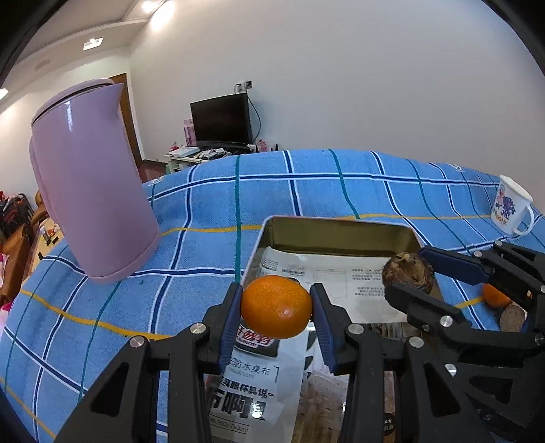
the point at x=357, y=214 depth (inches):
10
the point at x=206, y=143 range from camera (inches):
75
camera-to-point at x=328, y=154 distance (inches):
12
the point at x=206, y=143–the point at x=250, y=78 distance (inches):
32
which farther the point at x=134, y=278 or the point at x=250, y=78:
point at x=250, y=78
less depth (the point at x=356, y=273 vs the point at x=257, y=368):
point at x=257, y=368
